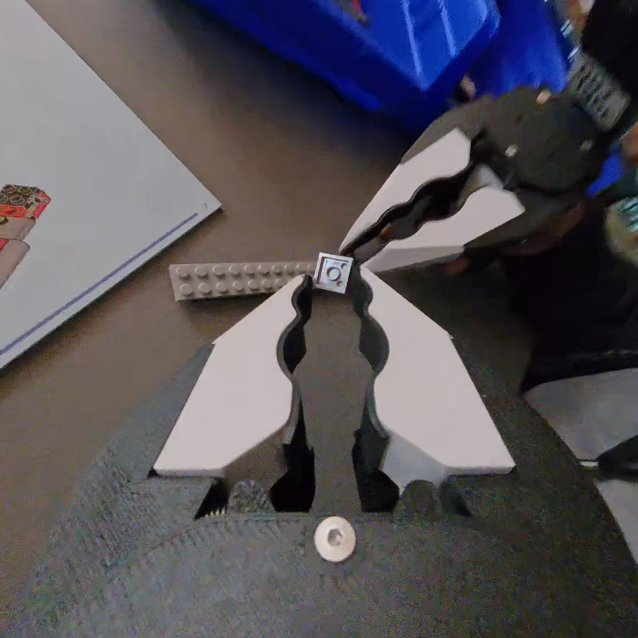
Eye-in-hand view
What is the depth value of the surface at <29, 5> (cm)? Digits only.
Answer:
14.9
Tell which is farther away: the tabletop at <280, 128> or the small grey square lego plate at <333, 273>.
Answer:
tabletop
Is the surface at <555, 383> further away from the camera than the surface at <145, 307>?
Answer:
yes
